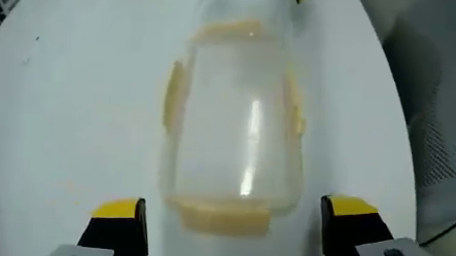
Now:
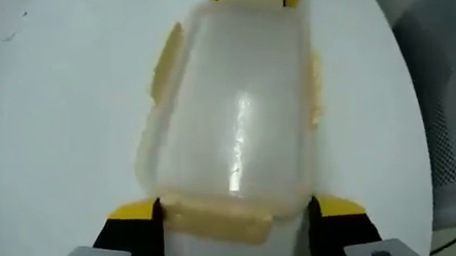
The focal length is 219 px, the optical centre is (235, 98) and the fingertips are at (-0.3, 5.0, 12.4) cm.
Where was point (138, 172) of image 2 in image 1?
[158, 180]
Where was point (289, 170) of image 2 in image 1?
[280, 172]
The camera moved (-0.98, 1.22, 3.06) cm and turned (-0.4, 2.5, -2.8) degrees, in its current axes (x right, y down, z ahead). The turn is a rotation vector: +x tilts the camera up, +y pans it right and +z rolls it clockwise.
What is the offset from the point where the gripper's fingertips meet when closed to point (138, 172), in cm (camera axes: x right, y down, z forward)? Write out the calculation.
Same point in image 1: (158, 180)
Lens distortion: too large to triangulate
Depth by eye ≈ 13.3 cm
Right of the camera ≈ -6.6 cm
Down from the camera ≈ 5.0 cm
From the fingertips = (right, down, depth) - fingertips = (-6.6, 5.0, 13.3) - (-0.3, 5.0, 12.4) = (-6.3, 0.0, 0.9) cm
Would closing now pinch that exact spot? no
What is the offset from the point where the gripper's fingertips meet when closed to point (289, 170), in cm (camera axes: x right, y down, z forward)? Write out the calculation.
Same point in image 1: (280, 172)
Lens distortion: small
With the camera's turn undone = (280, 172) rotated by (0.4, -2.5, 2.8) degrees = (266, 172)
Parallax in x = 266 - 289 = -23 px
Pixels from centre = 266 - 235 = 31 px
Depth = (focal length * move right - pixels from centre * move ahead) / parallax = (219 * (-0.98) - 31 * 3.06) / (-23) = (-214.62 - 94.86) / (-23) = -309.48 / (-23) = 13.5 cm
Right of the camera ≈ 3.6 cm
Down from the camera ≈ 4.7 cm
From the fingertips = (right, down, depth) - fingertips = (3.6, 4.7, 13.5) - (-0.3, 5.0, 12.4) = (3.9, -0.3, 1.1) cm
Would closing now pinch that exact spot? maybe
